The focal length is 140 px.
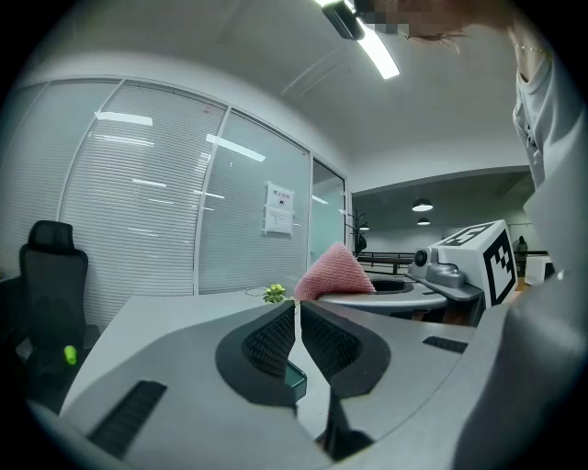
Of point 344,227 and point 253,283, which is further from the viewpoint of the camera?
point 344,227

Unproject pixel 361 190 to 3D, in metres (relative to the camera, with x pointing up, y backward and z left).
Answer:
(0.740, -2.116, -1.149)

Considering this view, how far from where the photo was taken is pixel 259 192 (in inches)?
44.67

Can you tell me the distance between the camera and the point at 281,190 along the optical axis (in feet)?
4.216

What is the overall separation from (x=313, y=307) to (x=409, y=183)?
2.431m

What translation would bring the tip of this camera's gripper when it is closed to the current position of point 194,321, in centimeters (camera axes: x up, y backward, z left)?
(-33.4, -36.8, 44.3)

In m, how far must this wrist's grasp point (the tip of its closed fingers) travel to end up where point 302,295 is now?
0.021

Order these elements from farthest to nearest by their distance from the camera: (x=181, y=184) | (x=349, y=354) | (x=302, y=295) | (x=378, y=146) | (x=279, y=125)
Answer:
(x=378, y=146) → (x=279, y=125) → (x=181, y=184) → (x=302, y=295) → (x=349, y=354)

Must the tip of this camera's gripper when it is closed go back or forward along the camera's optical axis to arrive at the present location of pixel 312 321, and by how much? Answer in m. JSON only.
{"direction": "back", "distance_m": 0.022}

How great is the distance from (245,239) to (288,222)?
17.75 inches

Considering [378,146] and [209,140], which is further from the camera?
[378,146]

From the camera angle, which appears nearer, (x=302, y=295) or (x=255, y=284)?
(x=302, y=295)

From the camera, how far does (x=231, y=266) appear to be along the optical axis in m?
0.971

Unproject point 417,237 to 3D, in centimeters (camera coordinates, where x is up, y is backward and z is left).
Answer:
(-6.6, -283.7, -319.2)

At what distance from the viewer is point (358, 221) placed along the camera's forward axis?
2.107m

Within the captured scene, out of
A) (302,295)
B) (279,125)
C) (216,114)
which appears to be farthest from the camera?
(279,125)

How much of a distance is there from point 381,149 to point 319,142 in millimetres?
1127

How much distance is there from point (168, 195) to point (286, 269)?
111.2 centimetres

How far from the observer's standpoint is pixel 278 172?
1.271 meters

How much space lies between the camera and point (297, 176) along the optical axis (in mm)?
1429

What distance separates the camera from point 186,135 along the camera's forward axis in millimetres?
716

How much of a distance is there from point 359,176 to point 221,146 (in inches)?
83.98

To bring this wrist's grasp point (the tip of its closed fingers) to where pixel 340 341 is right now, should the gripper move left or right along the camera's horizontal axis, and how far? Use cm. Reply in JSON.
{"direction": "right", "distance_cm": 1.8}

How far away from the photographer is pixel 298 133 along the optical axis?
1.468 meters

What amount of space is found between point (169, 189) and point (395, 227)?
4.402 metres

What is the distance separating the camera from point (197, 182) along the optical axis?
0.805 m

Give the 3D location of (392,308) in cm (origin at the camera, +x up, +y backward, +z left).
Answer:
(-5.5, -8.2, -7.4)
